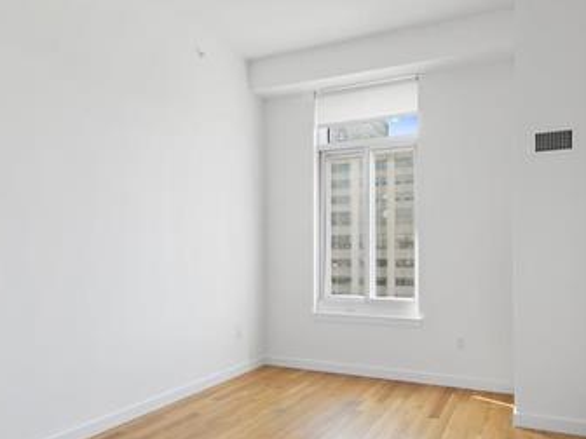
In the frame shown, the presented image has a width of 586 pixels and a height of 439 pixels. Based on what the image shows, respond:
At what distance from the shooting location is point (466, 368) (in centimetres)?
378

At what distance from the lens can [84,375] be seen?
3184 millimetres

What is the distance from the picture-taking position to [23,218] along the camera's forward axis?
2935mm

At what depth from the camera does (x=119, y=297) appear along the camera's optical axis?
11.4ft

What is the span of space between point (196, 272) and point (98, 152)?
126 cm

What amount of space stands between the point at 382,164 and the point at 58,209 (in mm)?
2780

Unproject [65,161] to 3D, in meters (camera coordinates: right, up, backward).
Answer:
(-1.39, 0.35, -3.19)

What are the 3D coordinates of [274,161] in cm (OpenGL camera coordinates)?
(-16, 60, -502)

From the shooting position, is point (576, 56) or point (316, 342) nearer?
point (576, 56)

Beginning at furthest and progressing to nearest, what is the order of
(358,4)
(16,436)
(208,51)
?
(208,51), (358,4), (16,436)

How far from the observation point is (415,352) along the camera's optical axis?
404 centimetres

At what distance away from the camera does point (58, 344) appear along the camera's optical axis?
305 centimetres

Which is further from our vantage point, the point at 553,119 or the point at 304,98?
the point at 304,98

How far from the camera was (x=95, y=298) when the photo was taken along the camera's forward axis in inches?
130

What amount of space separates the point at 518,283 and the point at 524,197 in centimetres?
59

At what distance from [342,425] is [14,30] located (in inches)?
123

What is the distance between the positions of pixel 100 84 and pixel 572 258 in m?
3.37

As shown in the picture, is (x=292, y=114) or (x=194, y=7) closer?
(x=194, y=7)

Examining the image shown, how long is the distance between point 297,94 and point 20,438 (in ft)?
12.1

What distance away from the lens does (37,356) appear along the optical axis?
2933mm

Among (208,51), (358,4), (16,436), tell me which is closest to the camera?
(16,436)

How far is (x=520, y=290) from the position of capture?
292cm

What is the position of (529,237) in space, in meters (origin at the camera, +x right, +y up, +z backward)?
(1.61, -0.12, -2.93)
